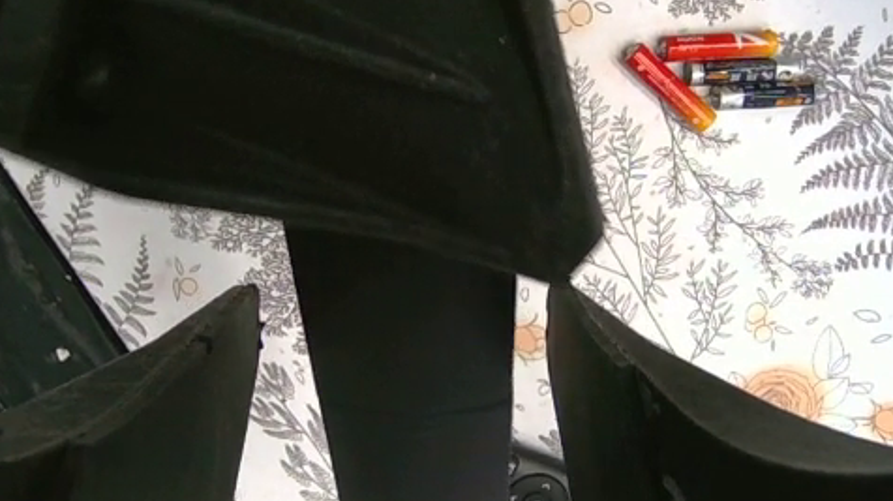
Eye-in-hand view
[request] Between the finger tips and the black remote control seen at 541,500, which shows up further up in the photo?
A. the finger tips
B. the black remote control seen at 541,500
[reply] A.
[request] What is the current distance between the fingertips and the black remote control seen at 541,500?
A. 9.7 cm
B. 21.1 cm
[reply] B.
